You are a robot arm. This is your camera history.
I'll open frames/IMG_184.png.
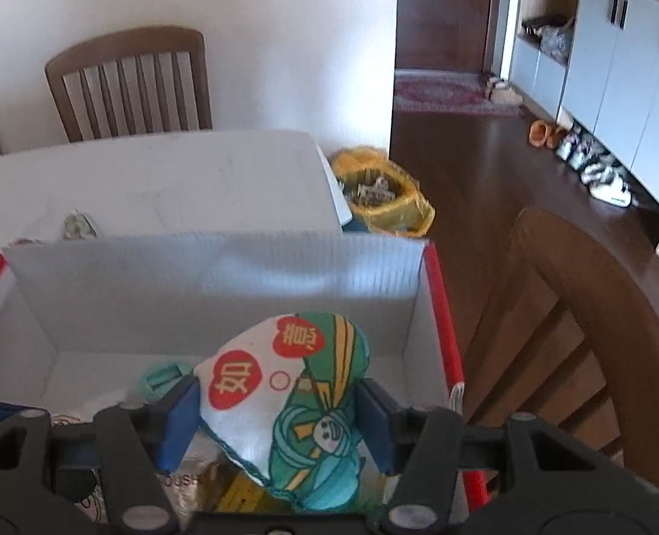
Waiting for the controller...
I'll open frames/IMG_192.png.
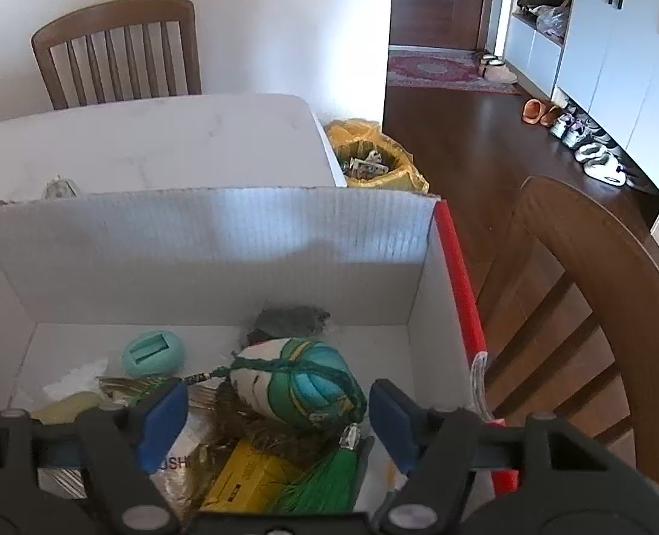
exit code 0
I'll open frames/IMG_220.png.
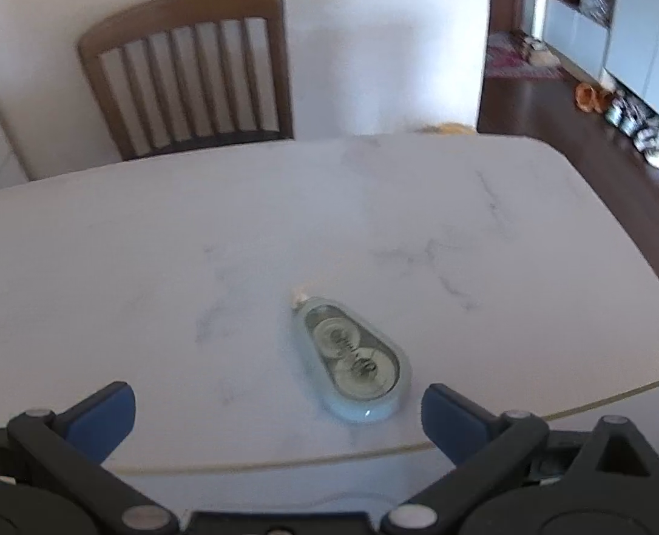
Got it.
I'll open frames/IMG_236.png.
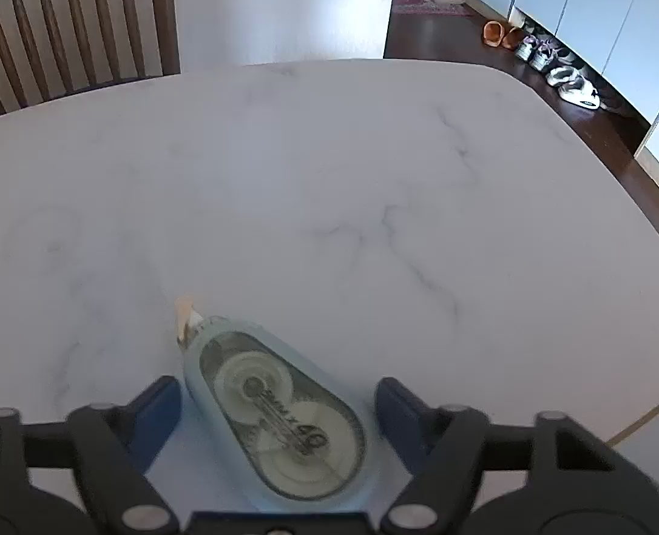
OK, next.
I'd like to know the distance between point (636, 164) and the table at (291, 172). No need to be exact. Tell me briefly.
The distance is about 1947 mm.
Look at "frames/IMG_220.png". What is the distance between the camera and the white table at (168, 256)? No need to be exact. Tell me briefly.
It's 321 mm away.
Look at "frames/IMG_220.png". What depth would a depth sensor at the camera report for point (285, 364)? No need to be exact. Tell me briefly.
Its depth is about 261 mm.
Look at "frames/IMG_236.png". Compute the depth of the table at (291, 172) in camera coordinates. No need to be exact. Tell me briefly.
Close to 228 mm.
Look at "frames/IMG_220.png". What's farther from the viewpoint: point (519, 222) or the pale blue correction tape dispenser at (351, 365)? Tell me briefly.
It's point (519, 222).
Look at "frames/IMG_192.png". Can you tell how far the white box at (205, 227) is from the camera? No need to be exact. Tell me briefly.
I'd say 238 mm.
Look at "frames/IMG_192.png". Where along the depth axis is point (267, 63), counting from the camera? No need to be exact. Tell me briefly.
Approximately 1191 mm.
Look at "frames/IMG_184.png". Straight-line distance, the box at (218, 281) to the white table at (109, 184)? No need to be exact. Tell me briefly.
It's about 313 mm.
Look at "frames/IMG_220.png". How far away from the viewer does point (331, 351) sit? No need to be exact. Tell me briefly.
Roughly 248 mm from the viewpoint.
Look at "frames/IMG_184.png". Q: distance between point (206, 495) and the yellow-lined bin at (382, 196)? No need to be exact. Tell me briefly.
Roughly 1166 mm in a straight line.
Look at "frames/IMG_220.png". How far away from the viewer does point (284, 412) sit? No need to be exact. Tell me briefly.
Its depth is about 240 mm.
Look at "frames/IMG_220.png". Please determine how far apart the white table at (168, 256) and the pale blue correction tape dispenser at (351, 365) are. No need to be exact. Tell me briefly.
About 165 mm apart.
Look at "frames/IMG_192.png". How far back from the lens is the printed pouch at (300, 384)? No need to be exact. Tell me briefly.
It's about 175 mm away.
